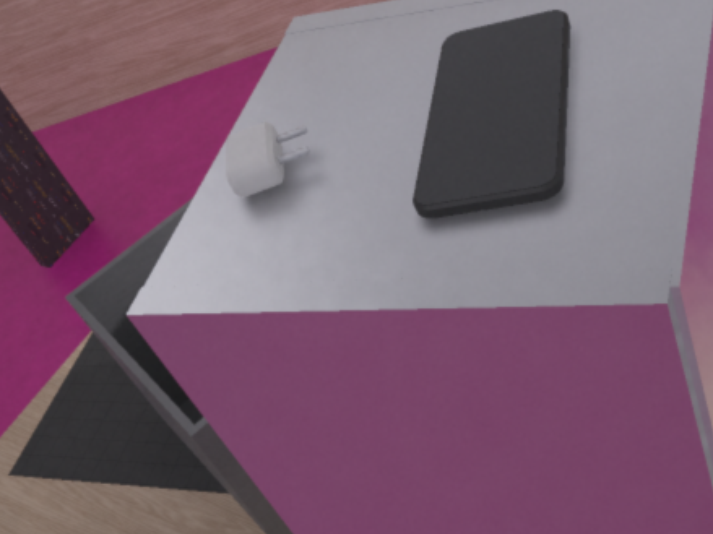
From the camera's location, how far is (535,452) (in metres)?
0.479

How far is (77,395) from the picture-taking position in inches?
52.69

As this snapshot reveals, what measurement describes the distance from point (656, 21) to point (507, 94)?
0.085 meters

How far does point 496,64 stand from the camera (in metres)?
0.516

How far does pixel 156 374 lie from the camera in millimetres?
1210

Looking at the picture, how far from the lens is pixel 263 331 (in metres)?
0.471

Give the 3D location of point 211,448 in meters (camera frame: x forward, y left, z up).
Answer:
(0.911, 0.128, -0.161)

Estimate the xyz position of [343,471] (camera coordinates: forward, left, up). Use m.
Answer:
(0.548, 0.007, -0.109)

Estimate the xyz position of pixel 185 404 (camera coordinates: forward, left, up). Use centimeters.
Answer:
(124.6, 20.7, -16.7)

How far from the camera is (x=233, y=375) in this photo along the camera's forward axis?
50.8cm

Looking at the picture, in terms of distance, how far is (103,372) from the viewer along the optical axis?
53.21 inches

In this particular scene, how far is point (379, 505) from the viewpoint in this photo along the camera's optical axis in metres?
0.565

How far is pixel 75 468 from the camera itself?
124.3 cm

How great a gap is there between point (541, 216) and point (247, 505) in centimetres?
60.9
